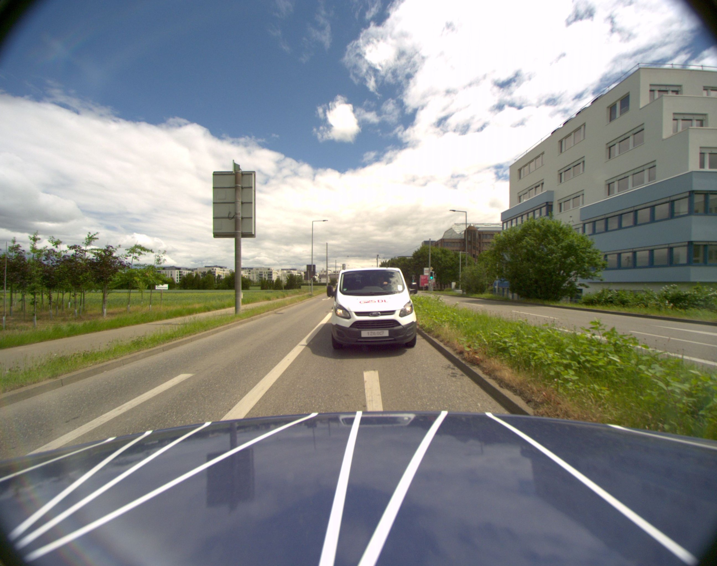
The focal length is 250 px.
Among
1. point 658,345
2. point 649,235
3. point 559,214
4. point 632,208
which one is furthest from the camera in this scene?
point 559,214

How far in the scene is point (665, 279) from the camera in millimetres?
19676

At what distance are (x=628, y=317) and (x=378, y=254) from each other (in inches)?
1293

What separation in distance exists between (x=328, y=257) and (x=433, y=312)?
5049 centimetres

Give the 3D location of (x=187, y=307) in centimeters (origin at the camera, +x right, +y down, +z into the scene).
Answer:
(-1492, 187, 2174)

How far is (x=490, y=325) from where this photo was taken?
6537 millimetres

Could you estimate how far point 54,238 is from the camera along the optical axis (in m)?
19.0

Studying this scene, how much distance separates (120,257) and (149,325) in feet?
33.5

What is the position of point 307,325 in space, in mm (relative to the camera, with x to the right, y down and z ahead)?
(-2118, 1618, 10168)

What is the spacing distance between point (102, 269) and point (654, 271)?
1606 inches

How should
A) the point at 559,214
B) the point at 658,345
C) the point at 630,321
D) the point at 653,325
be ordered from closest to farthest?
the point at 658,345, the point at 653,325, the point at 630,321, the point at 559,214

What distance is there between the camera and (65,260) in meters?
16.4

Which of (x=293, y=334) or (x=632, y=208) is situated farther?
(x=632, y=208)

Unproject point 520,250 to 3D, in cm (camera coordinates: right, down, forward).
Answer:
(1091, -238, 1706)

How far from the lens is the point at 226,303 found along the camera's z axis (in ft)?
80.4

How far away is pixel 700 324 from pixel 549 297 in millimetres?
8963

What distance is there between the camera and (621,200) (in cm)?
2293

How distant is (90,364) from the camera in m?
5.05

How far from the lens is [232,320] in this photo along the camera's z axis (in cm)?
1050

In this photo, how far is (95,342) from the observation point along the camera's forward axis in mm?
10036

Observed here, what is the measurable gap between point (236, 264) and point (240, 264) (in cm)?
26

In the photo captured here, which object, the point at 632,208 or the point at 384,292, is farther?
the point at 632,208

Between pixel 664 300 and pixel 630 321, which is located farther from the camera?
pixel 664 300
